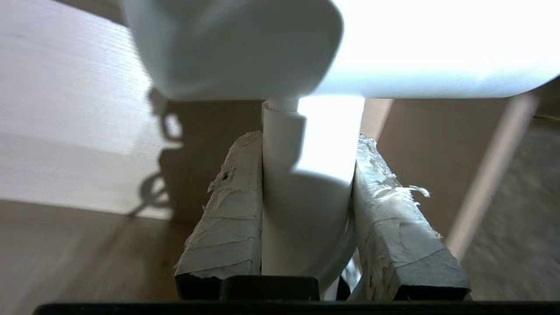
How far does point x=104, y=211 lie from the point of view of this shot? Use inches. Round it.
=> 9 inches
Let me know the depth of point x=74, y=87. Use inches. Round it.
=> 8 inches
What distance is point x=61, y=70 from the camera at? Use inches. Round it.
=> 8 inches
Now find how far point x=194, y=149 is from point x=74, y=87. Use inches. Round it.
=> 4 inches
how far is point x=83, y=87 from point x=206, y=172 in real life
Use inches. Round it.
=> 5 inches
